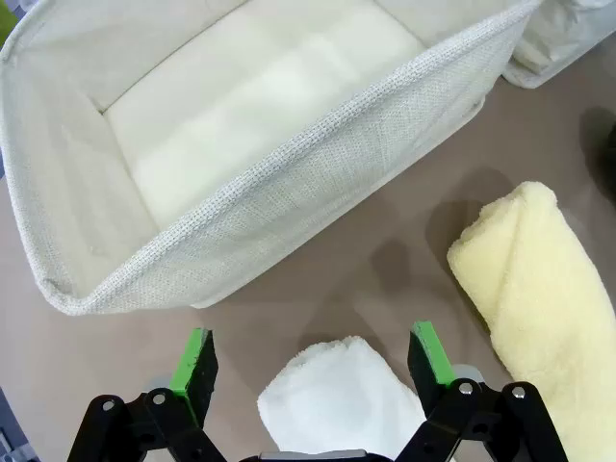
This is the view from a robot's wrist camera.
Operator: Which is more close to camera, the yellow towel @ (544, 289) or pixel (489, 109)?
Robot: It's the yellow towel @ (544, 289).
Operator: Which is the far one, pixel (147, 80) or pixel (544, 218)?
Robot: Pixel (147, 80) is the more distant one.
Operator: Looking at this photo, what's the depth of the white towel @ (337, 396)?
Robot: About 16.3 centimetres.
